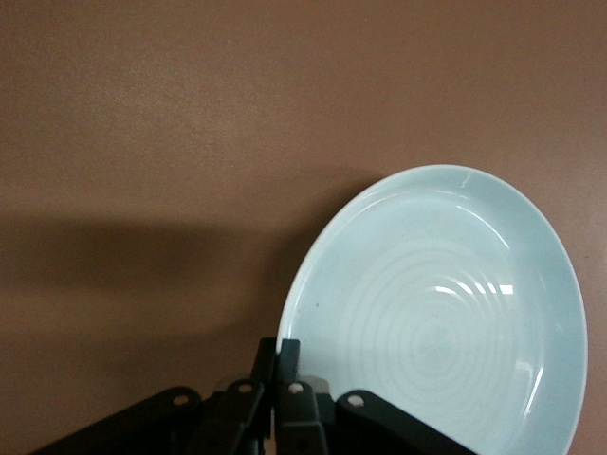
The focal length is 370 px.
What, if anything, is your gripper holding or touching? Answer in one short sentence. My gripper appears to be gripping the edge of a pale plate.
For the log: distance between the plate at pixel (x=455, y=313) and the point at (x=513, y=336)? approximately 4 cm
Pick the nearer of the point at (x=513, y=336) and the point at (x=141, y=336). the point at (x=141, y=336)
How far off is the plate at pixel (x=455, y=313) from whoever took this picture? approximately 19 cm
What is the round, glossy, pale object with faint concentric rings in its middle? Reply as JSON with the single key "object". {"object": "plate"}
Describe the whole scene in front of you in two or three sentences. A pale, glossy round plate with faint concentric rings is at the lower right, with my black gripper fingers at its left edge. Behind it is a plain brown surface, with soft dark shadows stretching to the left. Bright reflections of light shine on the plate.
